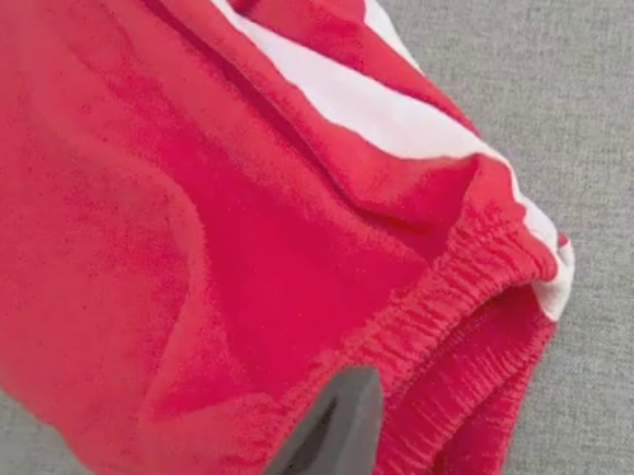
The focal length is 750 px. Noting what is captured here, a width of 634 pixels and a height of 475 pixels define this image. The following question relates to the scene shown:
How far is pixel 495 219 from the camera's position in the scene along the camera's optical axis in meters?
0.166

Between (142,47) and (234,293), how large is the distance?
81 millimetres

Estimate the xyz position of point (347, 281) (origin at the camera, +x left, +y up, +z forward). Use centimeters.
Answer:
(-0.8, -1.1, 18.4)

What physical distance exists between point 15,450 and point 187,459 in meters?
0.082

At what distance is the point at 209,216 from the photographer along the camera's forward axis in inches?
8.00

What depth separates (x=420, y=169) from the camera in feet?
0.604

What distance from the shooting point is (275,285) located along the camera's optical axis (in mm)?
191

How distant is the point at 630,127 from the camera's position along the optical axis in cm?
20.8

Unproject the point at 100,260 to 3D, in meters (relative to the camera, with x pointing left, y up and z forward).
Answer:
(0.053, -0.006, 0.207)

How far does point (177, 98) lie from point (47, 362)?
0.251 ft

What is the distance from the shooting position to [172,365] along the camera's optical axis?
177 mm

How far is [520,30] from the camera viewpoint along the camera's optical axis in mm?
235

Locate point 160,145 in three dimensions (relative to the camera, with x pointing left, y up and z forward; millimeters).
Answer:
(39, 24, 218)

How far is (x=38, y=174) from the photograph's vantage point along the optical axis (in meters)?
0.224

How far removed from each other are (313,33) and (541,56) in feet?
0.225

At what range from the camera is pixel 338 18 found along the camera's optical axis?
224 millimetres

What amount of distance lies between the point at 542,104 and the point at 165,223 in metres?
0.111

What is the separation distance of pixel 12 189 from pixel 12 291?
2.9 centimetres
